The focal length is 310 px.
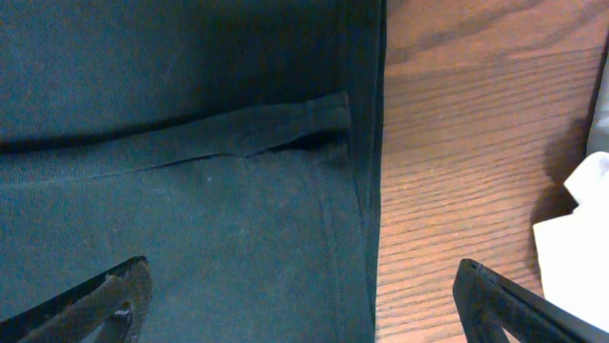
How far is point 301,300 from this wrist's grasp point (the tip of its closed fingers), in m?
0.076

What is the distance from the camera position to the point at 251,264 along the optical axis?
157 mm

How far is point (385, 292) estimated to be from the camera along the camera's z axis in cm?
16.9

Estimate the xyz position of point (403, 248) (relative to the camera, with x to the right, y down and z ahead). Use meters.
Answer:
(0.055, 0.042, 0.165)

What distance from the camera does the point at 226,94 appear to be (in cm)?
14.4

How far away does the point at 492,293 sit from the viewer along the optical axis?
0.077 meters

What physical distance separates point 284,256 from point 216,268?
35mm

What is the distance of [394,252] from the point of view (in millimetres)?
165

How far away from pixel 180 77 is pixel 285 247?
3.77 inches

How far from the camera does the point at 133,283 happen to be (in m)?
0.086

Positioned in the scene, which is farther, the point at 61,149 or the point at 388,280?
the point at 388,280

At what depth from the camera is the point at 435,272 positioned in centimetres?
16.9

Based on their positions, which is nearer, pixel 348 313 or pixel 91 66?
pixel 91 66

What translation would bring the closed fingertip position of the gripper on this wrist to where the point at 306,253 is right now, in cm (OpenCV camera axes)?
(0.3, 0.8, 6.4)

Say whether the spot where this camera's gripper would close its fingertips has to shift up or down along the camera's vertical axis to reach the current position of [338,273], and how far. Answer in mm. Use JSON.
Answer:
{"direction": "down", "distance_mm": 19}

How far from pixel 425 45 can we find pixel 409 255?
108mm

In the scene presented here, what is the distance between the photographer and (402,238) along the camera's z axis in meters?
0.164

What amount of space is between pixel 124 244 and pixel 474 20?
20.2 cm

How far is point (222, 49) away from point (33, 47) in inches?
3.17

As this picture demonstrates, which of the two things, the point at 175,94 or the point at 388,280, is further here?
the point at 388,280

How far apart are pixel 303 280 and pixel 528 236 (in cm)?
12.8

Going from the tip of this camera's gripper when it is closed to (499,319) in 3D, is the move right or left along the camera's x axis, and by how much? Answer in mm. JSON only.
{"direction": "right", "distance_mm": 49}

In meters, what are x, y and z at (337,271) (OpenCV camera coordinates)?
(0.019, 0.053, 0.161)

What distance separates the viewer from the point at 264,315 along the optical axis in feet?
0.533

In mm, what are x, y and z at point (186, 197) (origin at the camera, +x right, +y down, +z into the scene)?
(-55, 13, 149)
